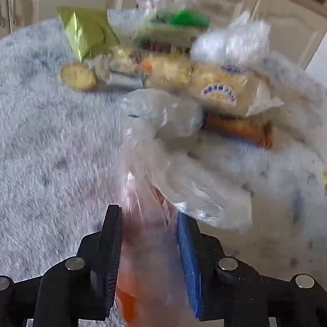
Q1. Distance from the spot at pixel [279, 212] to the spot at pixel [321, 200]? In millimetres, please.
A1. 54 mm

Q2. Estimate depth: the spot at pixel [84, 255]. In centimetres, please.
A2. 8.3 cm

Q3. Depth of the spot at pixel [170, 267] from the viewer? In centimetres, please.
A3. 11.8 cm

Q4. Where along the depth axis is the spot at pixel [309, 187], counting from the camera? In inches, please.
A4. 7.9 in

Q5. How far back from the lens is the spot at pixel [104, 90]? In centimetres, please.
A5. 21.5 cm

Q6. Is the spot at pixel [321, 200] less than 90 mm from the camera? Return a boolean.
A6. false

